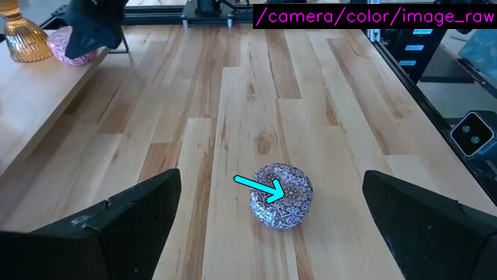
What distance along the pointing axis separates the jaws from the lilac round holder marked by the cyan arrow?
11.5 centimetres more.

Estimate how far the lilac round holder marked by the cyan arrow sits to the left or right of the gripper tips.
Estimate: 2.0 centimetres right.

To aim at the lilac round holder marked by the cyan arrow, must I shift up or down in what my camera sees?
It has to go down to point at the lilac round holder marked by the cyan arrow.

